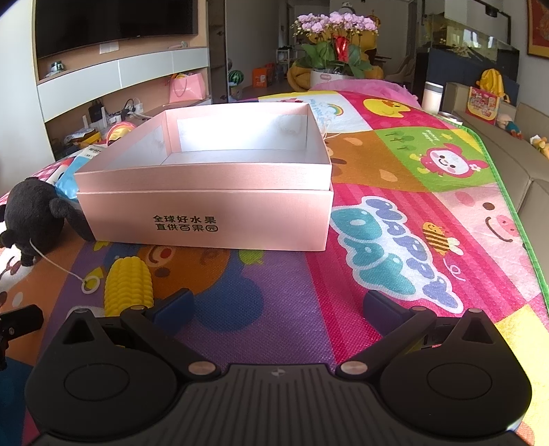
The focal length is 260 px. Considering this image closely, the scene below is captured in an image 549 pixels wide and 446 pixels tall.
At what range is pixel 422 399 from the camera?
40 millimetres

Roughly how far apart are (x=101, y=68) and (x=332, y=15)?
120.6 centimetres

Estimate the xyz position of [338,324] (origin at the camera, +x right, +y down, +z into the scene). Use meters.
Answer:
(0.037, 0.058, 0.136)

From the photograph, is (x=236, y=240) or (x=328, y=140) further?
(x=328, y=140)

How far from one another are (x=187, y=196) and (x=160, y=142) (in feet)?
0.598

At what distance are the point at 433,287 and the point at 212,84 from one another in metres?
2.587

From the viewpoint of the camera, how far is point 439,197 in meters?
0.280

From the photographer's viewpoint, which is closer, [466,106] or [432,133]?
[432,133]

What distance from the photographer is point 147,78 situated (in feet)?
4.517

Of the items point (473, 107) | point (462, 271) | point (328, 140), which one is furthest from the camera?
point (473, 107)

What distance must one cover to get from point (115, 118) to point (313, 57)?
1366 mm

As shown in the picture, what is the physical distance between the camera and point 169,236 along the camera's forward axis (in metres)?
0.184

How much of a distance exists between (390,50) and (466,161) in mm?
4990

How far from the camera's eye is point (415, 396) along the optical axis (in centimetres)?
4.1

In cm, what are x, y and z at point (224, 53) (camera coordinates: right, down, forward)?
(-51.5, -174.3, 220.3)

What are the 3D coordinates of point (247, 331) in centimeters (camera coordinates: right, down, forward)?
(-1.5, 6.0, 13.4)

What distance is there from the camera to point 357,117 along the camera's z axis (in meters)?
0.459

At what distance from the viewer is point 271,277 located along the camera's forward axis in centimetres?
16.6

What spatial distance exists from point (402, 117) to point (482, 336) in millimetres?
502

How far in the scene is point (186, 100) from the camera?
1.979 m

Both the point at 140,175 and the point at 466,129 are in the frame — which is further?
the point at 466,129

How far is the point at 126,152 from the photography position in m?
0.226

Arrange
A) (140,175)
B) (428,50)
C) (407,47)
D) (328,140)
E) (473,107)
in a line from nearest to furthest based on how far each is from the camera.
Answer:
1. (140,175)
2. (328,140)
3. (473,107)
4. (428,50)
5. (407,47)
